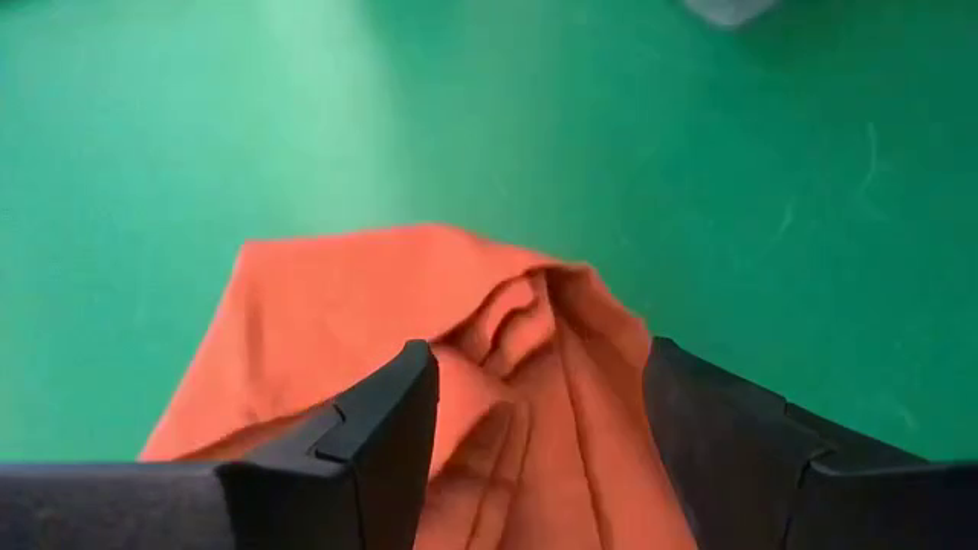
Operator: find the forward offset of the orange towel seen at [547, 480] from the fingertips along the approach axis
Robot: Close to 2.3 cm.
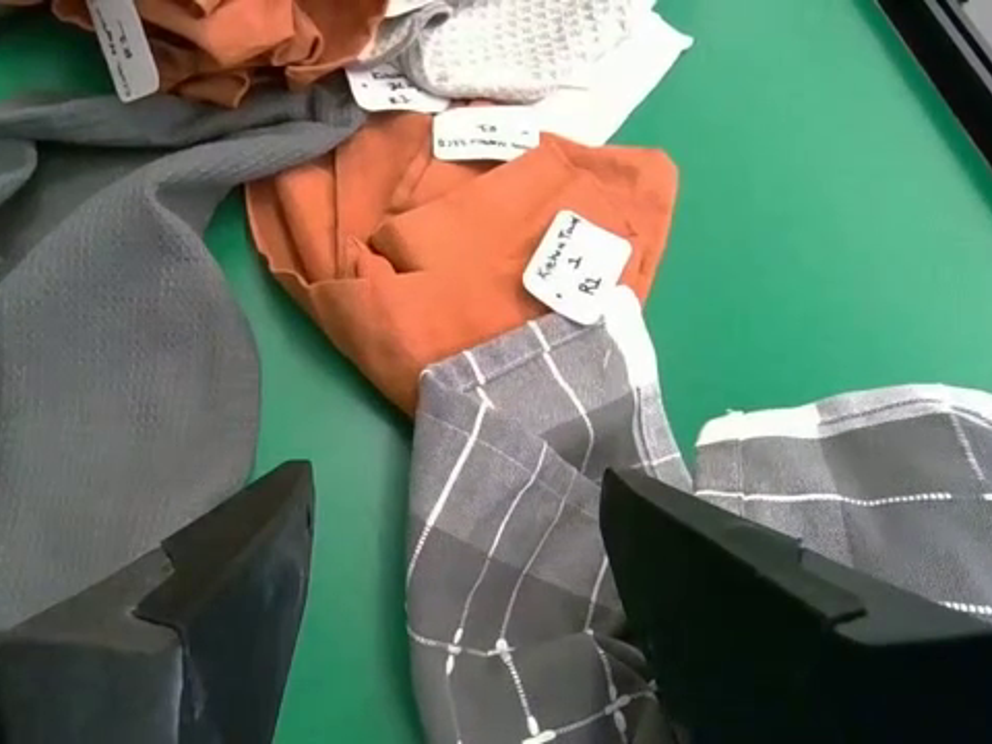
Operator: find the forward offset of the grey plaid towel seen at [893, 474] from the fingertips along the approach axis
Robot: Close to 6.3 cm.
